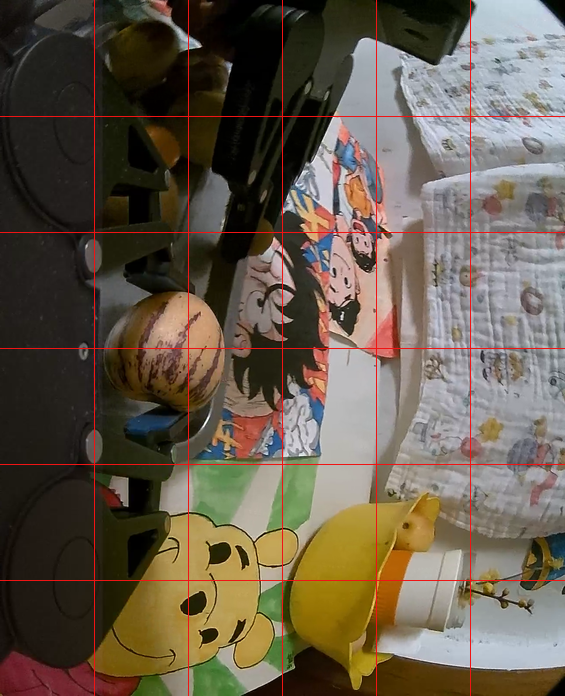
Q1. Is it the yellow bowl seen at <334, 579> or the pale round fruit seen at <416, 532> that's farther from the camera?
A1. The pale round fruit

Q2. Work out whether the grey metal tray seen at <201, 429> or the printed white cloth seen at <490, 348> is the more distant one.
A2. The printed white cloth

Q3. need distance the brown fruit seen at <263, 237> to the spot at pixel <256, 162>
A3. 6.9 cm

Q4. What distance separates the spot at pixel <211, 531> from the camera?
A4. 20.2 cm

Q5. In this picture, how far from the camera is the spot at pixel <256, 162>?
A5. 12.1 cm

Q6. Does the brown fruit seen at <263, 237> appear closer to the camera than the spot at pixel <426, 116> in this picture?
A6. Yep

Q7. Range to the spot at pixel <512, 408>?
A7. 28.2 cm

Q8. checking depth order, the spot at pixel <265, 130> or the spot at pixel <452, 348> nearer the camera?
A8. The spot at pixel <265, 130>

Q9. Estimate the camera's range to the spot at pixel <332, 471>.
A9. 32.5 cm

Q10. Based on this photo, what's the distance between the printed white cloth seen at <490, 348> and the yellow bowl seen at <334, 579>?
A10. 30.3 cm

